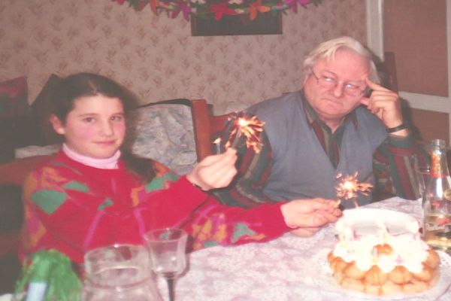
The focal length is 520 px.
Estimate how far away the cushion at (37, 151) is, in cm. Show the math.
Endpoints: (14, 153), (60, 147)
True size ≈ 19.7 cm
Apparent size = √((60 - 14)² + (153 - 147)²) = 46 px
Distance from the camera = focal length × true size / apparent size = 520 × 19.7 / 46 = 222.7 cm
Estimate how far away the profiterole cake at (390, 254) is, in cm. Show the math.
Endpoints: (327, 258), (439, 258)
True size ≈ 21.0 cm
Apparent size = 439 - 327 = 112 px
Distance from the camera = focal length × true size / apparent size = 520 × 21.0 / 112 = 97.5 cm
